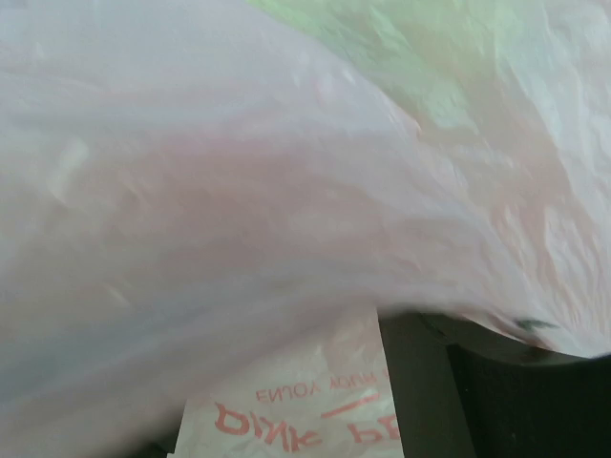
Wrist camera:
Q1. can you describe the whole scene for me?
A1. a thin, whitish, see-through plastic sheet or bag covers most of the view, with soft pink and green tints showing through it. below it there's a pale surface with red lettering that looks mirrored or flipped, and dark black shapes sit at the lower right.

Q2. From the camera's point of view, is the point at (384,41) more than 20 inches away?
A2. No.

Q3. Estimate depth: the faint green tint at (420,86). (Unit: inches)
A3. 8.8 inches.

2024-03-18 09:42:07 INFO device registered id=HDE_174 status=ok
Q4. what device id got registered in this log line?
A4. HDE_174

Q5. Can you tell how far the point at (328,146) is from the camera? (Unit: inches)
A5. 8.6 inches.

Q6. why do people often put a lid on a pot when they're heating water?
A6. it traps the heat so the water boils faster.

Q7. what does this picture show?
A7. a close-up of crinkly translucent plastic hanging over a pale printed surface and some dark shapes.

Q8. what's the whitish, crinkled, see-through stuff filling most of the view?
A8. thin plastic, like a bag

Q9. Does the gap between the lens and the point at (101,201) exceed 20 inches?
A9. No.

